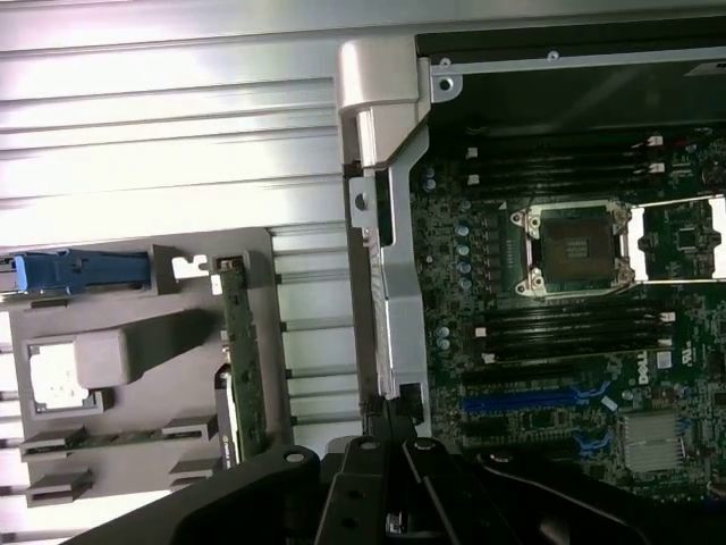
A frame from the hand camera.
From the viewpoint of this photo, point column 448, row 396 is 14.0 inches away.
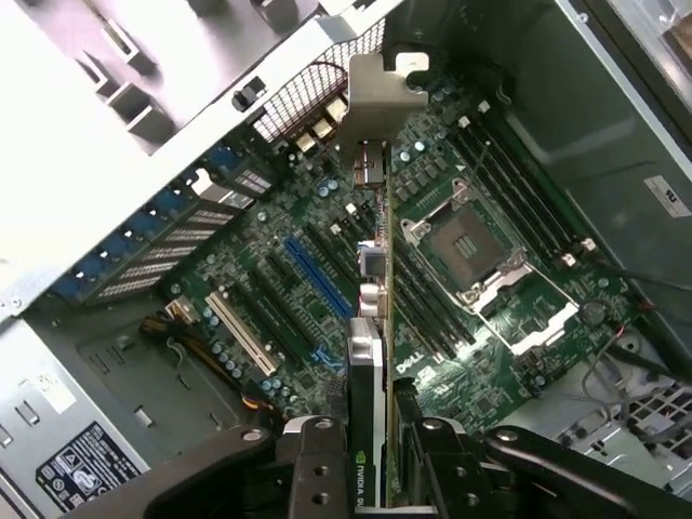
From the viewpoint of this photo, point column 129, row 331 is 12.1 inches away.
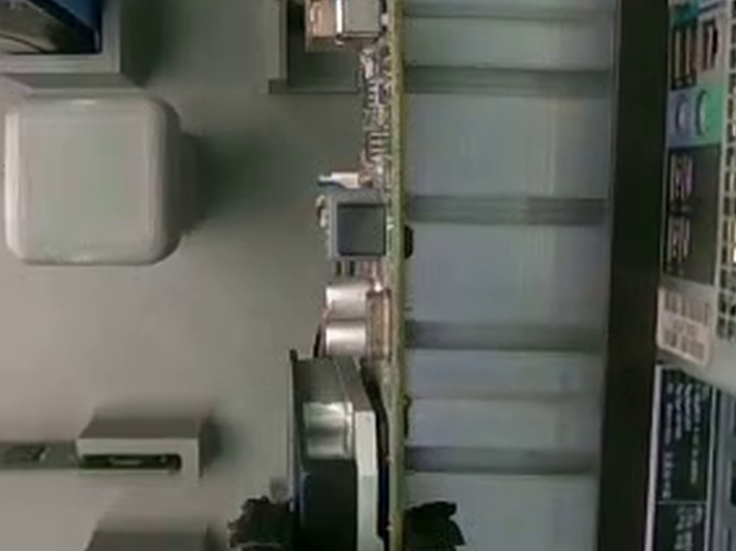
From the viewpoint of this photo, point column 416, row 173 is 12.7 inches away.
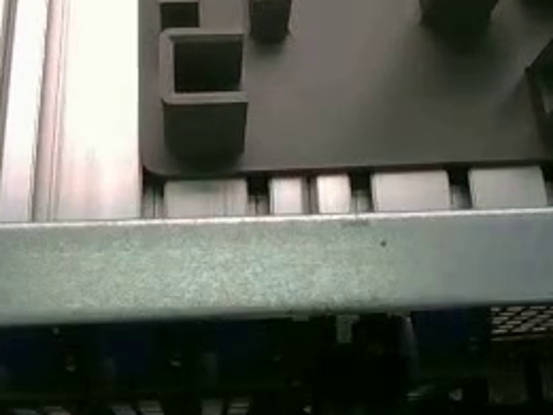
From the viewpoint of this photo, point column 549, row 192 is 13.4 inches away.
